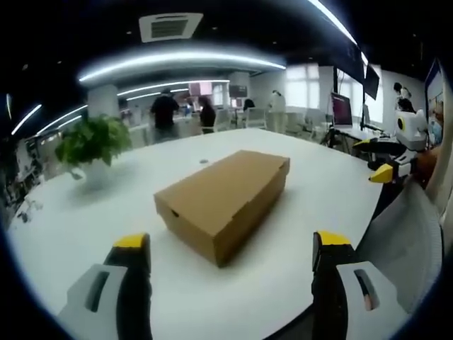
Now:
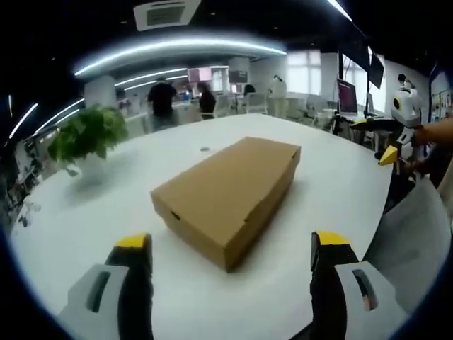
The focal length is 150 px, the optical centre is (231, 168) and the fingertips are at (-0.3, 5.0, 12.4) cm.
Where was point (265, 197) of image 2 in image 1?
[253, 199]
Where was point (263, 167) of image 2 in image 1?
[254, 175]
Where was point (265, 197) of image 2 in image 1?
[253, 200]
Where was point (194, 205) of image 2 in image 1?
[192, 204]
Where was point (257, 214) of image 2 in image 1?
[245, 214]
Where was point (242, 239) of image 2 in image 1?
[231, 235]
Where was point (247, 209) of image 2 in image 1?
[235, 208]
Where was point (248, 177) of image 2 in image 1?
[240, 182]
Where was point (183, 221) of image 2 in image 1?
[181, 217]
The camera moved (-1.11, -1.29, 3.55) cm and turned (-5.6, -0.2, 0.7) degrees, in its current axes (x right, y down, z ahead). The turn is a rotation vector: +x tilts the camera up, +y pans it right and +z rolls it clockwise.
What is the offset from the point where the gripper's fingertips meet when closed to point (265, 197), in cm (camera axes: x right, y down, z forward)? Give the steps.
Match in image 1: (253, 199)
Lens distortion: small
With the camera's turn undone = (253, 199) rotated by (5.6, 0.2, -0.7) degrees = (253, 184)
Parallax in y = 184 − 197 = -13 px
Pixels from centre = 184 − 168 = 16 px
Depth = (focal length × move down − pixels from centre × move ahead) / parallax = (150 × (-1.29) − 16 × 3.55) / (-13) = (-193.5 − 56.8) / (-13) = -250.3 / (-13) = 19.3 cm
Right of the camera = (x − centre x) × depth / focal length = (265 − 231) × 19.3 / 150 = 4.4 cm
Down from the camera = (y − centre y) × depth / focal length = (197 − 168) × 19.3 / 150 = 3.7 cm
Offset = (right, down, depth) − fingertips = (4.4, 3.7, 19.3) − (-0.3, 5.0, 12.4) = (4.7, -1.3, 6.9) cm
Between the fingers? no
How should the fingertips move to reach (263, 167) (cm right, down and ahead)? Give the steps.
Match in image 1: (254, 175)
Lens distortion: small
With the camera's turn undone = (254, 175) rotated by (5.6, 0.2, -0.7) degrees = (255, 160)
Parallax in x = 255 − 263 = -8 px, too small to triangulate
Depth by eye ≈ 26.0 cm
Right of the camera = (x − centre x) × depth / focal length = (263 − 231) × 26.0 / 150 = 5.5 cm
Down from the camera = (y − centre y) × depth / focal length = (167 − 168) × 26.0 / 150 = -0.2 cm
Offset = (right, down, depth) − fingertips = (5.5, -0.2, 26.0) − (-0.3, 5.0, 12.4) = (5.8, -5.2, 13.6) cm
Between the fingers? no
